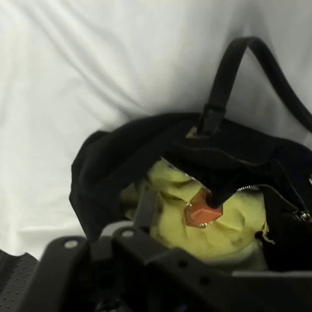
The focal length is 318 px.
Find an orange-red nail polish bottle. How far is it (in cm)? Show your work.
Location: (203, 209)
Endpoints: (190, 200), (210, 222)
Span in the image = √((210 − 190)² + (222 − 200)²) = 30 px
True span ≈ 3.3 cm
Distance from the camera = focal length × true span ÷ span in the image = 318 × 3.3 ÷ 30 = 35.0 cm
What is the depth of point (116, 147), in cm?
29.0
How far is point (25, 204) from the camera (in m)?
0.443
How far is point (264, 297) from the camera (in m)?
0.087
